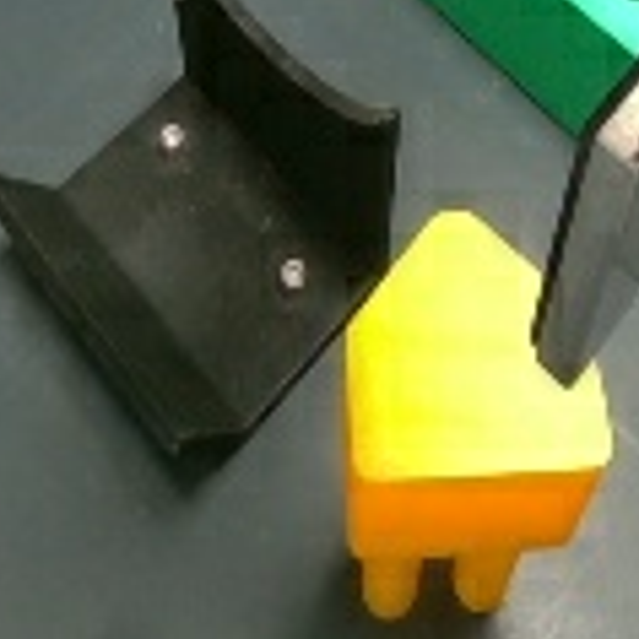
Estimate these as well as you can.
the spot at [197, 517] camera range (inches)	12.0
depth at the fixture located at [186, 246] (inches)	13.5
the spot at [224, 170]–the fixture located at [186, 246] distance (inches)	1.3
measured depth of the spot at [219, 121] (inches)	14.6
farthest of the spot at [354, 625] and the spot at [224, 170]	spot at [224, 170]
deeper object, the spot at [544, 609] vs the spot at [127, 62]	spot at [127, 62]
